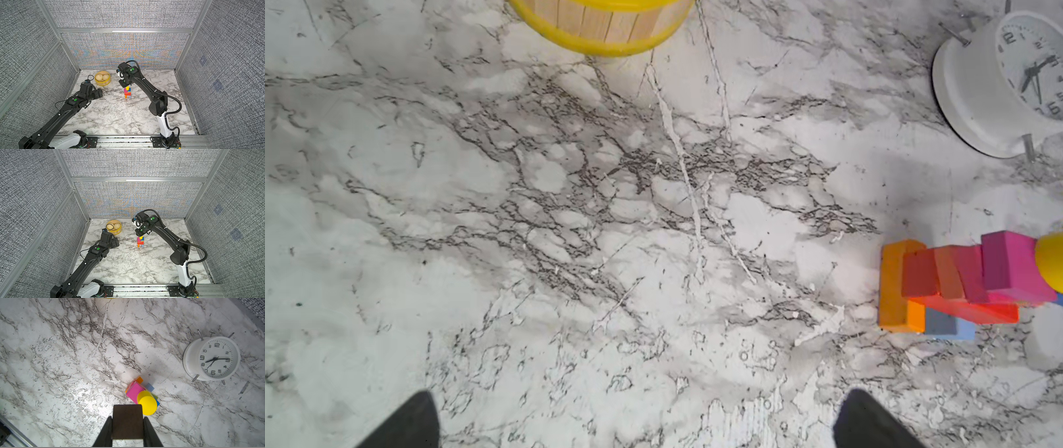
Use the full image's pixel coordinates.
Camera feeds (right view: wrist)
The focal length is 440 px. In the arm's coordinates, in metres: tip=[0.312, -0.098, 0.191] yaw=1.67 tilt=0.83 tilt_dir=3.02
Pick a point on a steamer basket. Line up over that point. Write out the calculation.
Steamer basket: at (600, 14)
Going straight down, the gripper lands at: (558, 366)
Error right in the image: about 0.014 m
Error up in the image: about 0.203 m
Image right, in the arm's axes = (cos(yaw), sin(yaw)) = (cos(1.67), sin(1.67)) = (-0.099, 0.995)
Image up, in the arm's axes = (-sin(yaw), cos(yaw)) = (-0.995, -0.099)
Move = error right * image right + error up * image up = 0.014 * (-0.099, 0.995) + 0.203 * (-0.995, -0.099) = (-0.203, -0.006) m
Target = tip + move = (0.312, -0.098) + (-0.203, -0.006) = (0.109, -0.104) m
Length of the move = sqrt((-0.203)^2 + (-0.006)^2) = 0.203 m
Already lined up (within 0.02 m)? 0.203 >= 0.02, so no
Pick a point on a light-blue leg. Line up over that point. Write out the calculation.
Light-blue leg: at (950, 324)
Going straight down, the gripper lands at: (558, 366)
Error right in the image: about 0.263 m
Error up in the image: about 0.020 m
Image right, in the arm's axes = (cos(yaw), sin(yaw)) = (cos(1.67), sin(1.67)) = (-0.099, 0.995)
Image up, in the arm's axes = (-sin(yaw), cos(yaw)) = (-0.995, -0.099)
Move = error right * image right + error up * image up = 0.263 * (-0.099, 0.995) + 0.020 * (-0.995, -0.099) = (-0.046, 0.260) m
Target = tip + move = (0.312, -0.098) + (-0.046, 0.260) = (0.266, 0.162) m
Length of the move = sqrt((-0.046)^2 + 0.260^2) = 0.264 m
Already lined up (within 0.02 m)? 0.264 >= 0.02, so no
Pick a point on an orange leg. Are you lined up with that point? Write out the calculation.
Orange leg: at (891, 284)
Going straight down, the gripper lands at: (558, 366)
Error right in the image: about 0.233 m
Error up in the image: about 0.046 m
Image right, in the arm's axes = (cos(yaw), sin(yaw)) = (cos(1.67), sin(1.67)) = (-0.099, 0.995)
Image up, in the arm's axes = (-sin(yaw), cos(yaw)) = (-0.995, -0.099)
Move = error right * image right + error up * image up = 0.233 * (-0.099, 0.995) + 0.046 * (-0.995, -0.099) = (-0.069, 0.227) m
Target = tip + move = (0.312, -0.098) + (-0.069, 0.227) = (0.243, 0.129) m
Length of the move = sqrt((-0.069)^2 + 0.227^2) = 0.237 m
Lined up (within 0.02 m)? 0.237 >= 0.02, so no
